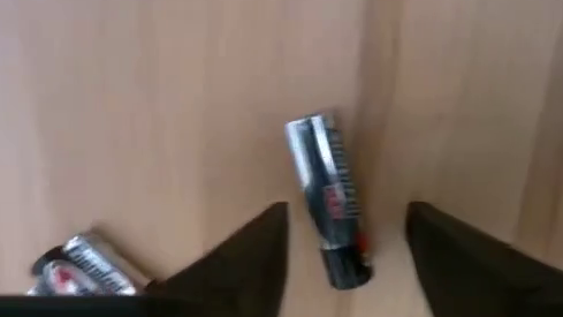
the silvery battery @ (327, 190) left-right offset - left: 0.7 centimeters
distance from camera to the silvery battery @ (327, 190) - 8.8 centimeters
